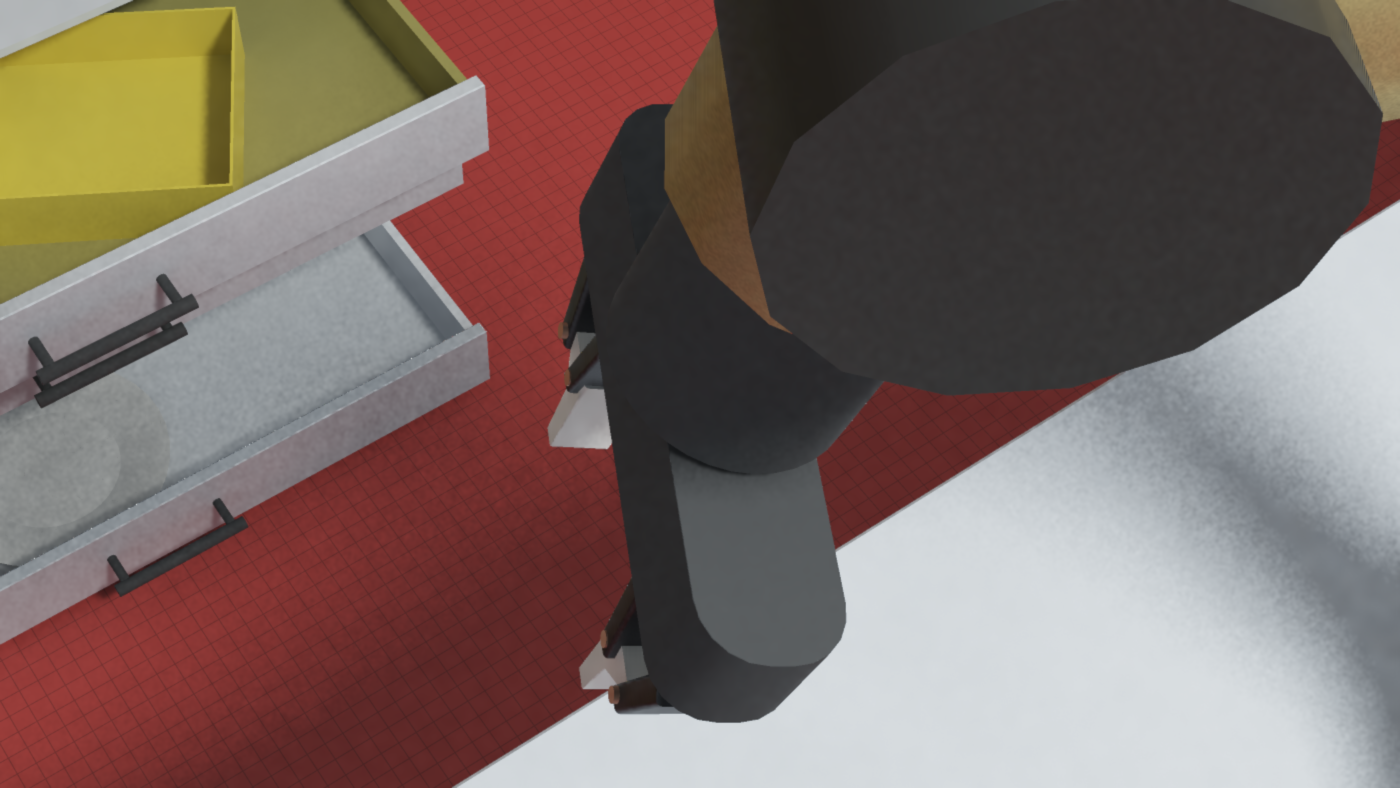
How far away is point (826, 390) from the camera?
1.456 ft

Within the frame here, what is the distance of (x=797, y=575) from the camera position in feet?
1.529

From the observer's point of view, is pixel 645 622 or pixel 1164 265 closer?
pixel 1164 265

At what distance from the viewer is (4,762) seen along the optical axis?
1632 mm

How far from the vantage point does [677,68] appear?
207.0 centimetres

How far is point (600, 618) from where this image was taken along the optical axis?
5.660ft

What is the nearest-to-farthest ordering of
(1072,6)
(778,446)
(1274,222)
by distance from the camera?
(1072,6) < (1274,222) < (778,446)

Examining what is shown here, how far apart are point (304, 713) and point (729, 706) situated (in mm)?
1254

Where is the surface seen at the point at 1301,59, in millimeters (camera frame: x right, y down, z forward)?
(93, -52, 322)

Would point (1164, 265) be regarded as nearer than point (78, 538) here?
Yes

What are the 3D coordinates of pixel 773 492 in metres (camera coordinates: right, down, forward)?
(0.017, 0.022, 0.475)

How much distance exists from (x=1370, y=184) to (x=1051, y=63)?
7.0 centimetres

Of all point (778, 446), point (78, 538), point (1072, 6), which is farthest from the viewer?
point (78, 538)

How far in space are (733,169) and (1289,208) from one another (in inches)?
4.08

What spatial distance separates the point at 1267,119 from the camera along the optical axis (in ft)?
1.095

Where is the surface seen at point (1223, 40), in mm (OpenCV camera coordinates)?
(80, -54, 317)

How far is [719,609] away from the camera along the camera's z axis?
454mm

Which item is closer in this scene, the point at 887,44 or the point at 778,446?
the point at 887,44

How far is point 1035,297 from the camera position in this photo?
368mm

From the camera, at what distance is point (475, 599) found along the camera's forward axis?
1.730m

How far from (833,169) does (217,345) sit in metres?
1.581

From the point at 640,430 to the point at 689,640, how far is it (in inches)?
2.22

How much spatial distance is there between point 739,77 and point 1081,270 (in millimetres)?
68
